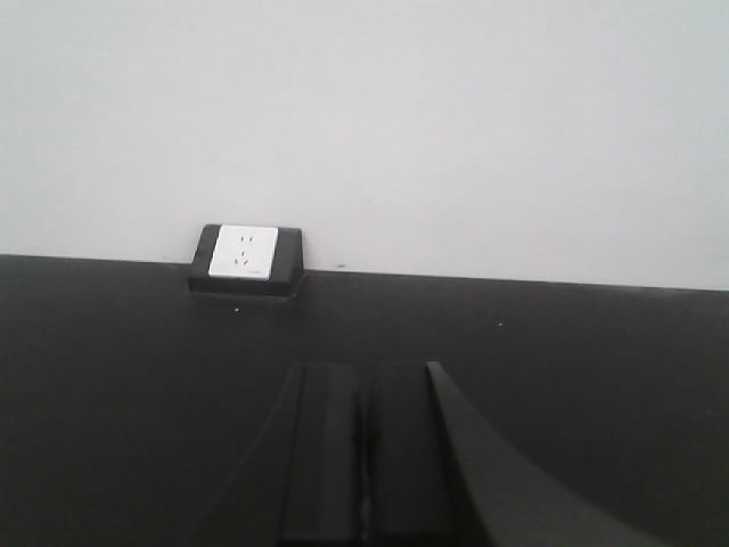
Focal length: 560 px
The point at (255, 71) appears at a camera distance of 29.9in.
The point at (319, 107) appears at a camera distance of 30.4in.
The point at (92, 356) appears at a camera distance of 26.0in.
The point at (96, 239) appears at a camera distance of 35.0in.
